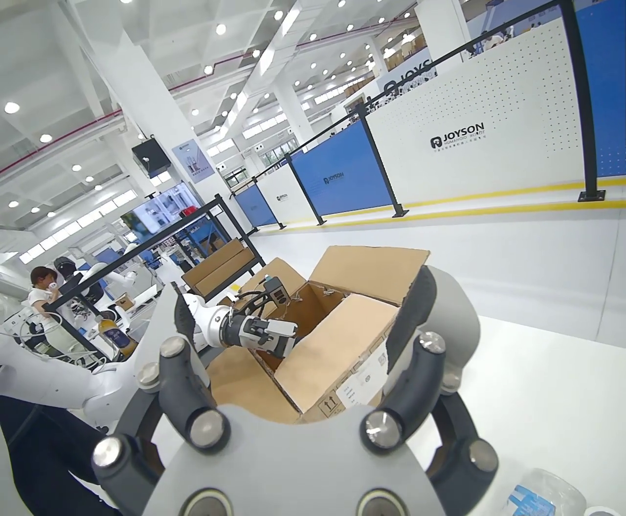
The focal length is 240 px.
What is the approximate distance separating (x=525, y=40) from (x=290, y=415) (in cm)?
210.6

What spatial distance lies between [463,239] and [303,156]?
6.764 ft

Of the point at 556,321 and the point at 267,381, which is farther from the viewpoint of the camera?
the point at 556,321

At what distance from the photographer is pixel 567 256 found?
1160mm

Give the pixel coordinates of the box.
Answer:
(337,362)

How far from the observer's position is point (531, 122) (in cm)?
140.7

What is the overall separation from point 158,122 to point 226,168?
1.640 meters

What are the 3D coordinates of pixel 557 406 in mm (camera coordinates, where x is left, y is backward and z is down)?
(-351, -305, 206)

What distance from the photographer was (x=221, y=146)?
5166mm

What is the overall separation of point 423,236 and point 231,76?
5.204 m

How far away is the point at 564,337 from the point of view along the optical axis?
369mm

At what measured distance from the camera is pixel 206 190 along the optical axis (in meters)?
4.168

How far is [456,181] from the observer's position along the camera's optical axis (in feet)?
6.636

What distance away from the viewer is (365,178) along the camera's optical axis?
8.439ft

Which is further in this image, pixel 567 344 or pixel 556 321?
pixel 556 321

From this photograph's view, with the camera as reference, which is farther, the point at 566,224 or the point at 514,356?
the point at 566,224

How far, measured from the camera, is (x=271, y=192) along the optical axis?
152.28 inches

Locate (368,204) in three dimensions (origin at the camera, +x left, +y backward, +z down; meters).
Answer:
(-0.689, -2.771, -0.629)
